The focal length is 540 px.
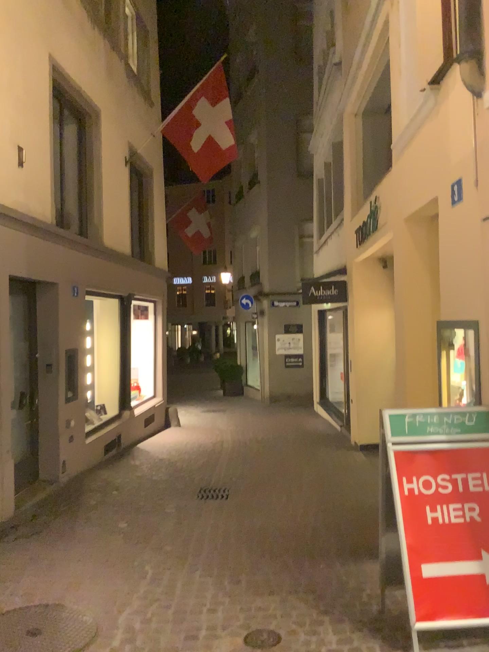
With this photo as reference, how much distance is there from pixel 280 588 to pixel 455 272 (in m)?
2.39

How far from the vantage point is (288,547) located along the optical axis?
419 cm

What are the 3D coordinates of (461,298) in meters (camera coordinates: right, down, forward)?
(1.51, -0.15, 3.77)

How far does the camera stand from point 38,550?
4188 mm

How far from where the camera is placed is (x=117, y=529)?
15.4 feet

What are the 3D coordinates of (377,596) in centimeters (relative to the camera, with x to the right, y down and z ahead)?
(79, 164, 321)

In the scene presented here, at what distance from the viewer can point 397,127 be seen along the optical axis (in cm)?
457

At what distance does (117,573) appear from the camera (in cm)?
373

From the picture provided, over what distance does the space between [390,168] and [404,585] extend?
11.6ft

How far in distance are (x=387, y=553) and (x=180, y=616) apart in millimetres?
1351

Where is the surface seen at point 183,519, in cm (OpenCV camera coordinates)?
(-55, 184, 497)

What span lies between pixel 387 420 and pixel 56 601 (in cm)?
227

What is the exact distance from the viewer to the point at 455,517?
9.43ft

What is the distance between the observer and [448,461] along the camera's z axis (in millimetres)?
2945

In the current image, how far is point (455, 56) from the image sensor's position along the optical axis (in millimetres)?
3189

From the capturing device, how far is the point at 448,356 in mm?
4008
